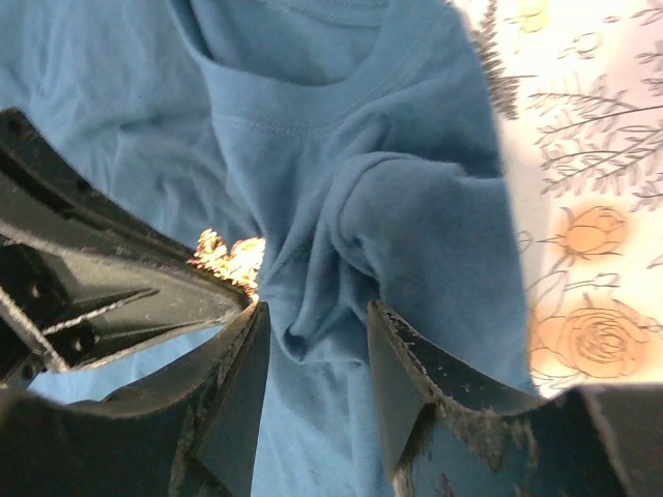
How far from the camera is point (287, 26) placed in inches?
8.32

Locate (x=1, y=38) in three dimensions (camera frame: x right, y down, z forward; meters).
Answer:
(-0.282, -0.179, 0.373)

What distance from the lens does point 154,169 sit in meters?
0.28

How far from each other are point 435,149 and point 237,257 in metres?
0.09

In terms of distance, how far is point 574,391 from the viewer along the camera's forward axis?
0.03 metres

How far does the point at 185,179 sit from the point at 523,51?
0.19 metres

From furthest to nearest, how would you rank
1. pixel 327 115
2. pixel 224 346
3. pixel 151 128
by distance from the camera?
1. pixel 151 128
2. pixel 327 115
3. pixel 224 346

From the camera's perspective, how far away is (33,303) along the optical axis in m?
0.17

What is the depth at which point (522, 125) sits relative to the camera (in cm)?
16.6

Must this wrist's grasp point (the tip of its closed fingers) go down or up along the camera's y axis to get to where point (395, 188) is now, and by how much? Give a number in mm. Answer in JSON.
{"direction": "up", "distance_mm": 41}

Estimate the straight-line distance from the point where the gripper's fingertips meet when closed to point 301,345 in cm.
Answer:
5.5

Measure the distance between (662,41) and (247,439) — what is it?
0.17 m

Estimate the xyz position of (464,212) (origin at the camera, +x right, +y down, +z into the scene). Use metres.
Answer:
(0.047, -0.013, 0.161)

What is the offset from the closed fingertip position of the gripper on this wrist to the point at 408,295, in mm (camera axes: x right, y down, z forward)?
(32, -3, 12)

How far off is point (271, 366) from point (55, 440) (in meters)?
0.21

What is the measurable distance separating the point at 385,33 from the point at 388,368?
0.15 m

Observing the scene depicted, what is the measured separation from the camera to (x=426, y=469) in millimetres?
68

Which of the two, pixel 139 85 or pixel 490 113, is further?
pixel 139 85

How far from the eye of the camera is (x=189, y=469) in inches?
2.39

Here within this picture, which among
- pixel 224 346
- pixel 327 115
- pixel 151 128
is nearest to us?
pixel 224 346

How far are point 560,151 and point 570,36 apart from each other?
39 millimetres

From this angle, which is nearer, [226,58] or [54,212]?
[54,212]

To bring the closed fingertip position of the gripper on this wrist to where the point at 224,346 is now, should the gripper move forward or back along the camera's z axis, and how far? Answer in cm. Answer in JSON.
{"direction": "back", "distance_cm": 4.8}

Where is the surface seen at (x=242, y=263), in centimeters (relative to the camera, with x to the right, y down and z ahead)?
(-3.5, 0.6, 17.6)

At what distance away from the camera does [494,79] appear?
170mm

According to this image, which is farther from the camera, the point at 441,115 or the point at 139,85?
the point at 139,85

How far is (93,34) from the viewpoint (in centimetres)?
30.2
